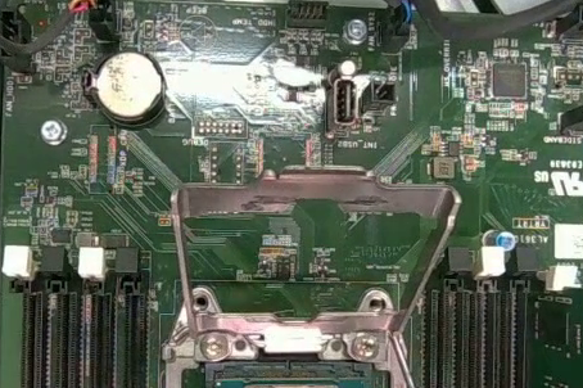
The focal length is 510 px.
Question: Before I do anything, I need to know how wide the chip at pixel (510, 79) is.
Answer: 1.2 centimeters

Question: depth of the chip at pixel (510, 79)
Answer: 16.6 centimeters

